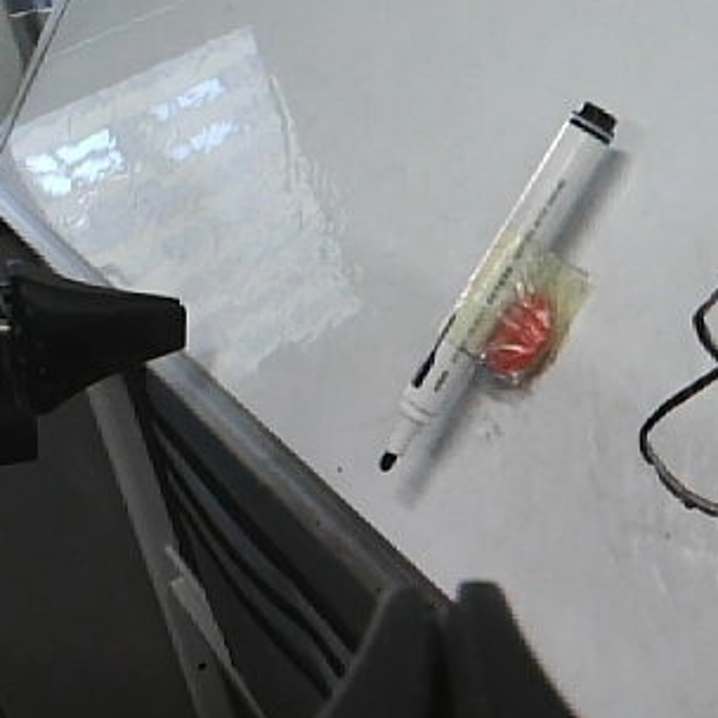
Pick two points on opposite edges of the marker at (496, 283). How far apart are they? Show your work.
True span ~ 14.9 cm
Edge pixels: (383, 470), (603, 109)
Span in the image = sqrt((603 - 383)**2 + (470 - 109)**2) = 423 px
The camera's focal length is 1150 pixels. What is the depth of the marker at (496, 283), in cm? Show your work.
Depth = focal length * true span / span in the image = 1150 * 14.9 / 423 = 40.5 cm
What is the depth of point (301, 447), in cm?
48.4
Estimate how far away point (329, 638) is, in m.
0.489
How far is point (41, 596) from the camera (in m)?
1.230
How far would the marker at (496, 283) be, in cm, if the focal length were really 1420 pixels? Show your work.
Depth = focal length * true span / span in the image = 1420 * 14.9 / 423 = 50.0 cm
